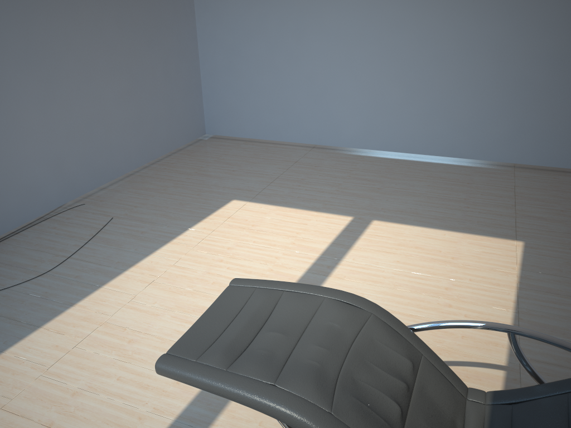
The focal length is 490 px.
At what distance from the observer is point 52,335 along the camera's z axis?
297 centimetres

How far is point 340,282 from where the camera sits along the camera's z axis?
3.44 m

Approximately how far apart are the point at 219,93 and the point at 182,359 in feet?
17.6

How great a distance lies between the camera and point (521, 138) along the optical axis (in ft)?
17.8

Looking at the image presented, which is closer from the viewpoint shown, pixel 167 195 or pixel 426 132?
pixel 167 195

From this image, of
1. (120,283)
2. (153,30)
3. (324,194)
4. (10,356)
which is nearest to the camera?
(10,356)

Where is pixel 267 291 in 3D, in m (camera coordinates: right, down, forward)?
(-0.07, 0.33, 2.10)

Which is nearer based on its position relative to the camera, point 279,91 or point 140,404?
point 140,404

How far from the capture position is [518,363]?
2676mm

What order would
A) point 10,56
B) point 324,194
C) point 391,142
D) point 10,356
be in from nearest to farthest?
point 10,356 → point 10,56 → point 324,194 → point 391,142

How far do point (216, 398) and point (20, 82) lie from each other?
3191 millimetres

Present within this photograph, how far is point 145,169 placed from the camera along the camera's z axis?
5.73 metres

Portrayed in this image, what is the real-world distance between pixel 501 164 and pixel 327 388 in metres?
4.73

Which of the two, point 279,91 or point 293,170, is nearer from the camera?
point 293,170

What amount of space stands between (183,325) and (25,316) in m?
1.04

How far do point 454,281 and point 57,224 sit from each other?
338 centimetres

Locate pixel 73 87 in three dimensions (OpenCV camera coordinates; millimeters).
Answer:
(-1987, -1191, 4642)

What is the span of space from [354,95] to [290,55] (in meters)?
0.93

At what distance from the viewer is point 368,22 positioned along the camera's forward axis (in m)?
5.54

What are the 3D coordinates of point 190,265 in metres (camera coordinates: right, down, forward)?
(-0.71, 0.39, 3.70)

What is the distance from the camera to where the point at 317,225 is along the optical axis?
14.1 feet

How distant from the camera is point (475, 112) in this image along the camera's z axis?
5.49 metres

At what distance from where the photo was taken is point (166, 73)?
5.92 m
